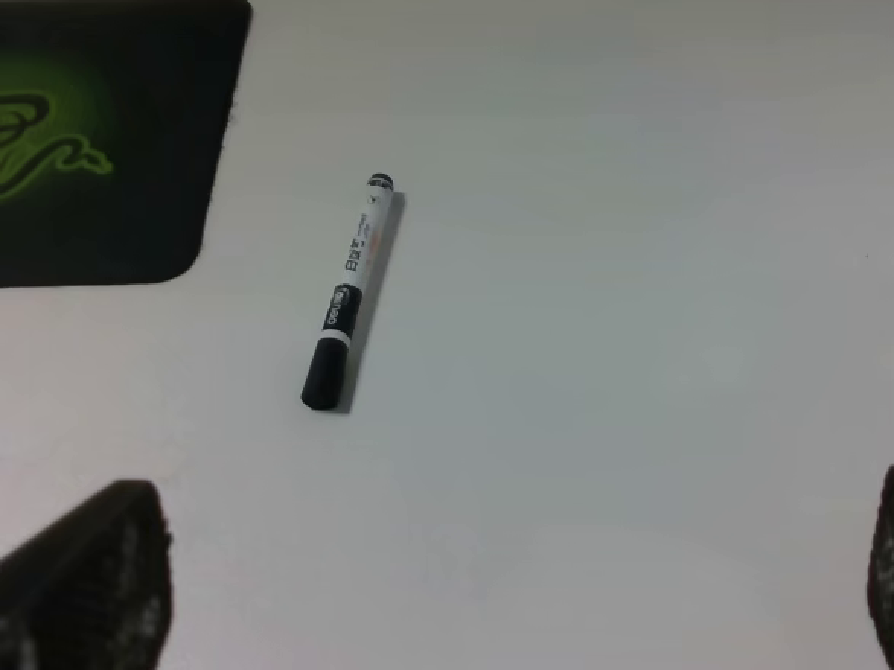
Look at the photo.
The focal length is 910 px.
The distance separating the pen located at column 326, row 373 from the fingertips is 305 millimeters.
